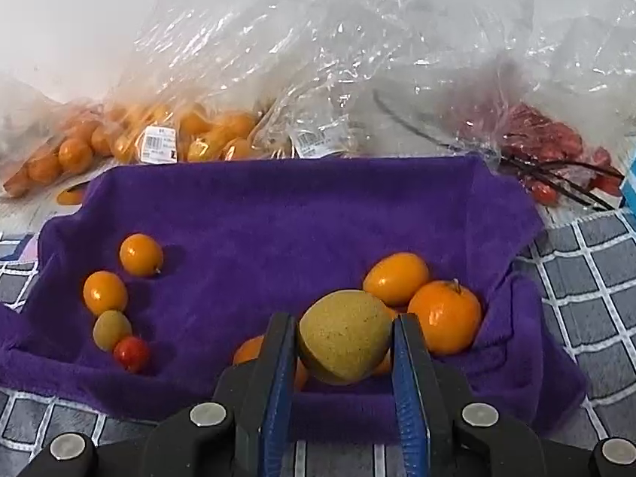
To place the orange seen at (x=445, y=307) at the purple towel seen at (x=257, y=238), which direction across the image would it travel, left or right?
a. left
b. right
a
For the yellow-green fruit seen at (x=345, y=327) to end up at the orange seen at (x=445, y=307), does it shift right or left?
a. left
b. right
b
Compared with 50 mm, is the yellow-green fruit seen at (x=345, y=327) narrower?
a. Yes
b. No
a
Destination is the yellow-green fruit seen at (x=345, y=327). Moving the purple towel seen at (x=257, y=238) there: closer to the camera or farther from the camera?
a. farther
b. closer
b
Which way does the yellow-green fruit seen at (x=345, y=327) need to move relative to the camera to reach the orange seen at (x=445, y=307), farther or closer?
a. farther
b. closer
a
